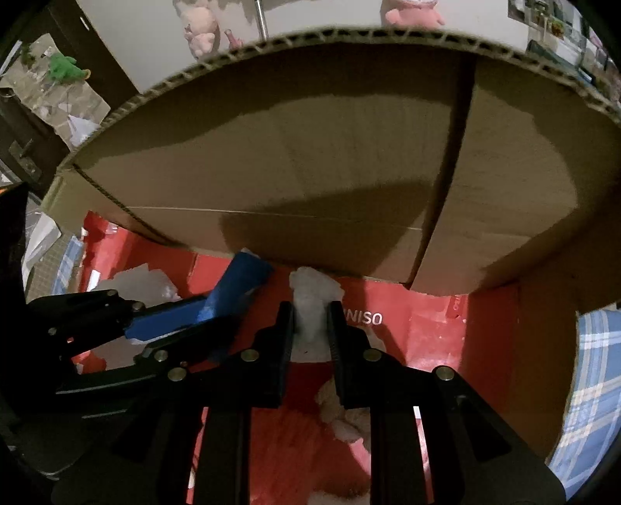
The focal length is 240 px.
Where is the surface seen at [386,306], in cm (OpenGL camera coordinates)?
(5.0, -3.8, -14.5)

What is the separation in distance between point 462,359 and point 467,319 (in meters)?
0.026

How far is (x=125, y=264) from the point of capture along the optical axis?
0.192 m

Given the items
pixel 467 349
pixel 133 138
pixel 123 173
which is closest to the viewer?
pixel 133 138

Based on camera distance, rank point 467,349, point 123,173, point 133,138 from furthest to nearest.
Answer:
point 467,349 > point 123,173 > point 133,138

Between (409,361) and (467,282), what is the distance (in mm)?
60

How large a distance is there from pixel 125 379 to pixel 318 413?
11.5cm

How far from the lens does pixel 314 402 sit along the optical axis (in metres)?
0.131

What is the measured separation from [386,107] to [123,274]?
0.199 metres

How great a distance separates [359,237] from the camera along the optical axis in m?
0.103

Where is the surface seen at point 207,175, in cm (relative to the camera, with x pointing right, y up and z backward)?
(-3.9, 2.8, -8.5)

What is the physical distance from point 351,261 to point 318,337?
45 mm

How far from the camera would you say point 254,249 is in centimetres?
15.5

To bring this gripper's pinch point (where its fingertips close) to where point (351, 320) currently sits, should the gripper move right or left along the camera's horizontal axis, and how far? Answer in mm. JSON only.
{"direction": "right", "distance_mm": 26}

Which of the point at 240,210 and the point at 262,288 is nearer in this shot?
the point at 240,210

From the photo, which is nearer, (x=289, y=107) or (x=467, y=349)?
(x=289, y=107)

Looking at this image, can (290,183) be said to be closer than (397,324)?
Yes

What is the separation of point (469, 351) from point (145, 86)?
161.2 centimetres

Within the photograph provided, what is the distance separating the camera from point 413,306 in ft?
0.458

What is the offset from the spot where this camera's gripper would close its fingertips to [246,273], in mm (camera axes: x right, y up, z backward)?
(-40, 20, -20)

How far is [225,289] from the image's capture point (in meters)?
0.140

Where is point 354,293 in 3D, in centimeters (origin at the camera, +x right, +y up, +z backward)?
(3.0, -3.0, -15.3)

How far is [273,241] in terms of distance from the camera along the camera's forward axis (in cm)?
13.3

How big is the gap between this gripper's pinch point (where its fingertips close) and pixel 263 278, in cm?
4.7

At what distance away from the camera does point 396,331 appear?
0.451ft

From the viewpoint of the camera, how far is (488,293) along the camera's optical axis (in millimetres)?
118

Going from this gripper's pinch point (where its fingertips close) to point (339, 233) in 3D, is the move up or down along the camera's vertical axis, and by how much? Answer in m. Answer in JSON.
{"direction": "up", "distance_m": 0.043}
